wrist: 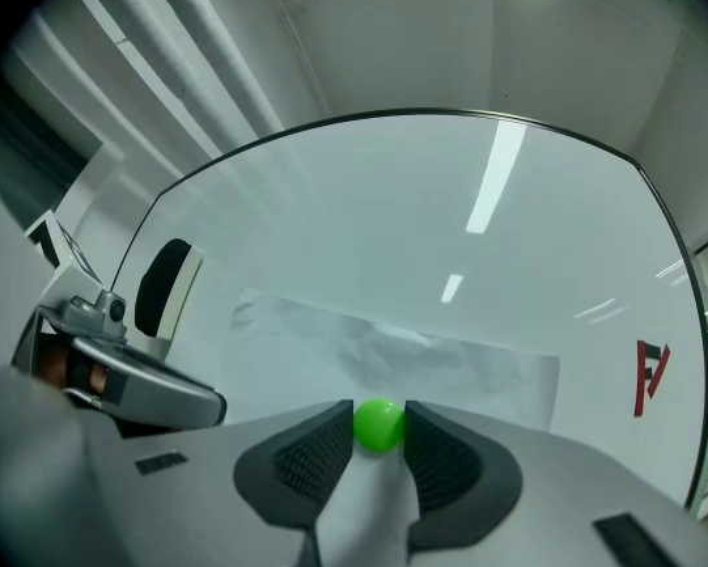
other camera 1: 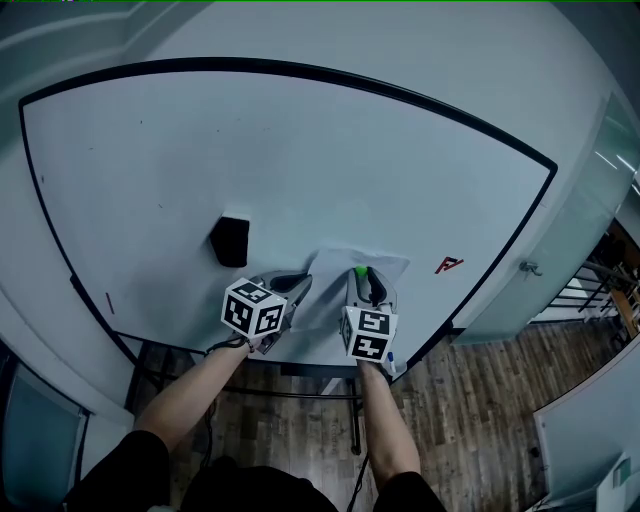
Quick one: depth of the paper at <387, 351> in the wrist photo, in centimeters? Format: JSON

{"answer_cm": 11.1}

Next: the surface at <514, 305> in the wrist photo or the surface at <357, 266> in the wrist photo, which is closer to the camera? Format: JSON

{"answer": "surface at <514, 305> in the wrist photo"}

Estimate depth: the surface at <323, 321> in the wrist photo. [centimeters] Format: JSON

{"answer_cm": 13.4}

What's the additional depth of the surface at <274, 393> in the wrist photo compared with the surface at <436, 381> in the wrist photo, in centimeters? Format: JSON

{"answer_cm": 2.3}

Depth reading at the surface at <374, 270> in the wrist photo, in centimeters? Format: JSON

{"answer_cm": 14.0}

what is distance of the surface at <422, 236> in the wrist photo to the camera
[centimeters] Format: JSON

{"answer_cm": 14.0}

